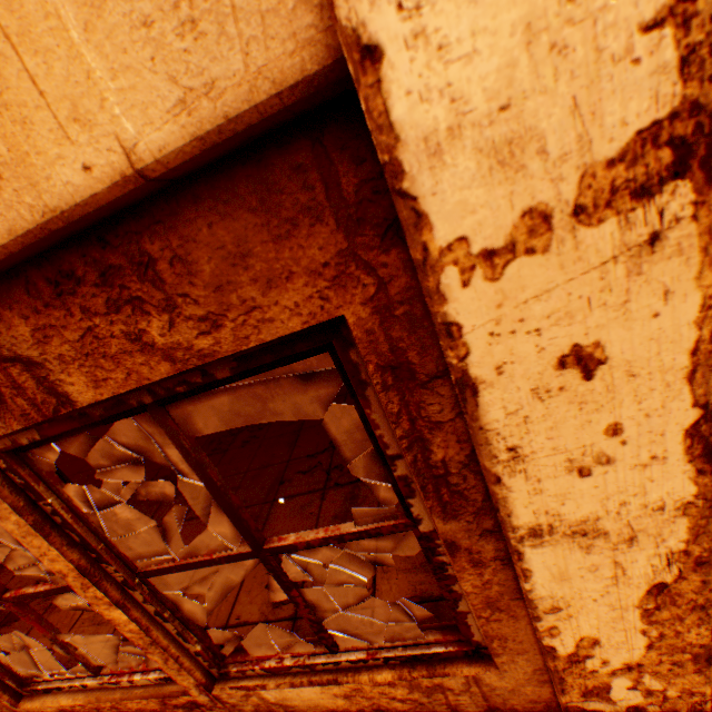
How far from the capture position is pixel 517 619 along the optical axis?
1.23 metres

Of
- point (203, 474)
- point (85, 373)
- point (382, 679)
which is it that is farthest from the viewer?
point (382, 679)

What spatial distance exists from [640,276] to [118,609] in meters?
2.05

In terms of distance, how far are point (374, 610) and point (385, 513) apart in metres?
0.71

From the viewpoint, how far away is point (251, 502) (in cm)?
360

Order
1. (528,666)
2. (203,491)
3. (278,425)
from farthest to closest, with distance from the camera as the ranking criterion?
(278,425)
(203,491)
(528,666)

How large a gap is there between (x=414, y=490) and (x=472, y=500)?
17 centimetres

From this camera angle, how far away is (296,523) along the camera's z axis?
3.11m

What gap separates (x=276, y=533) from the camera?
3.10 meters

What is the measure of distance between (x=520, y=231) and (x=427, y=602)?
7.65 feet

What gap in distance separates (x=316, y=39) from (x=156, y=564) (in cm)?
179

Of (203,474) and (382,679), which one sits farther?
(382,679)

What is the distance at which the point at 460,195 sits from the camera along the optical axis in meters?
0.49

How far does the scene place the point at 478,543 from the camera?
1.09 meters

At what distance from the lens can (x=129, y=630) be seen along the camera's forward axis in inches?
60.6

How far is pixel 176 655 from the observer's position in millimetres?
1619

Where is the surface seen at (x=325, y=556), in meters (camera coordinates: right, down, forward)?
(-0.23, 1.52, 2.70)

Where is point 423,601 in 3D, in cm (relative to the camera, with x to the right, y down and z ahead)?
(41, 148, 215)

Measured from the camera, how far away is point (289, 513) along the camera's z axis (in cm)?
325

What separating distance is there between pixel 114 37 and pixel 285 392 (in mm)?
5345

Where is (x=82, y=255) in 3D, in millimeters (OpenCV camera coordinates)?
(-615, -227, 802)

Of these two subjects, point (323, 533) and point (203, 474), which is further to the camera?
point (323, 533)

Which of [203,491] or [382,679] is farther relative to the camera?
[203,491]
